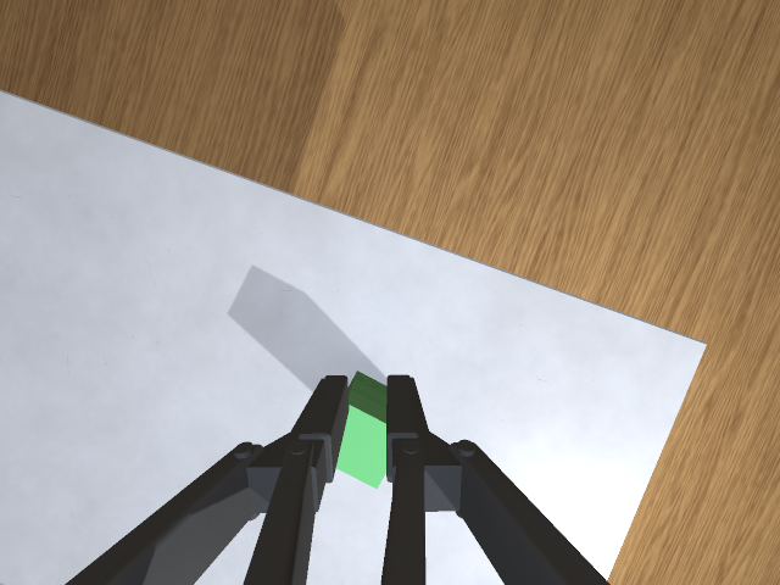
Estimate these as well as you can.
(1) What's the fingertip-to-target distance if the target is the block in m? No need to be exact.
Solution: 0.09 meters
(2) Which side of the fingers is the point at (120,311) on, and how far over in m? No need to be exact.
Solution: left 0.23 meters
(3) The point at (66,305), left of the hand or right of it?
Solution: left
